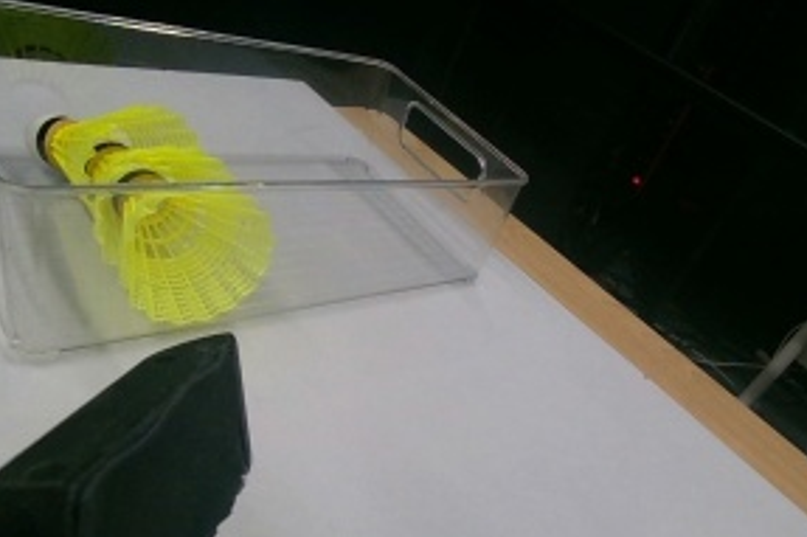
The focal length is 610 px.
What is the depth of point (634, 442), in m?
0.336
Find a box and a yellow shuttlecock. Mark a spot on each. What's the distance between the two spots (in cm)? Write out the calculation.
Box: at (375, 184), depth ≈ 27.9 cm
Yellow shuttlecock: at (181, 229), depth ≈ 23.2 cm
Difference across the image ≈ 7.1 cm
Depth difference = 27.9 - 23.2 = 4.7 cm
Total distance = √(difference across the image² + depth difference²) = √(7.1² + 4.7²) = 8.5 cm
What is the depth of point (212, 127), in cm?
38.4
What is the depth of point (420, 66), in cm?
137.0
